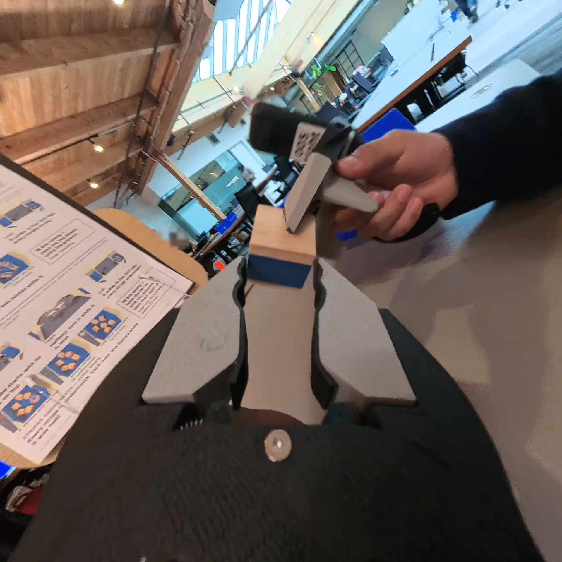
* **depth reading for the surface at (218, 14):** 2.92 m
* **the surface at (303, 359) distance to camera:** 0.29 m
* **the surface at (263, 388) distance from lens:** 0.30 m
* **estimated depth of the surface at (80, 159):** 4.55 m
